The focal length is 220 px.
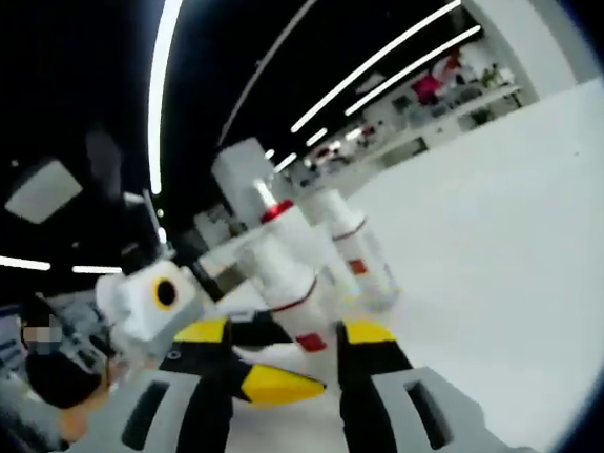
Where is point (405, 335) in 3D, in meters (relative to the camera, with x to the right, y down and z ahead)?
(0.079, 0.082, 0.141)

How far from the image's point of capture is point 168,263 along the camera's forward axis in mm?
173

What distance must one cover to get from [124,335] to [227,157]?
4.753 meters

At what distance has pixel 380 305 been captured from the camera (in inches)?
7.37

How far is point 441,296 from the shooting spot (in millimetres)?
151

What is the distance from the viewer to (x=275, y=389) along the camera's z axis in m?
0.113

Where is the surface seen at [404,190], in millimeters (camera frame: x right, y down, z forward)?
(245, -84, 487)

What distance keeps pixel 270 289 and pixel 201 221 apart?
5568 millimetres

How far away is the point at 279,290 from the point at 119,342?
0.167 m

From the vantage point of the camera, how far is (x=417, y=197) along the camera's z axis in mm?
393

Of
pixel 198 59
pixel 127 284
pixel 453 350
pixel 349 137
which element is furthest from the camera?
pixel 349 137

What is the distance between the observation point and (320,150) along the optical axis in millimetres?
4968

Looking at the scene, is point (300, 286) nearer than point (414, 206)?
Yes

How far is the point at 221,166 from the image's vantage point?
14.735 ft

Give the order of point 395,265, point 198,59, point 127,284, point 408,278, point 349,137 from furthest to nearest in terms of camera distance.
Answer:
point 349,137, point 198,59, point 395,265, point 408,278, point 127,284

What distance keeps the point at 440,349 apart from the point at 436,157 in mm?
639

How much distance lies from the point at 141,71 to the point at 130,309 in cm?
272.8

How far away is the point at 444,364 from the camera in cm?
9.6

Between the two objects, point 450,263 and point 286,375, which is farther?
point 450,263

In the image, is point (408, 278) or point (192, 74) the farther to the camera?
point (192, 74)

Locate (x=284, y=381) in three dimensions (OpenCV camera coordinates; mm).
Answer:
(-10, 97, 116)

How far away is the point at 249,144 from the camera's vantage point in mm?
4467

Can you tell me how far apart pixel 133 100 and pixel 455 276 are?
3143mm
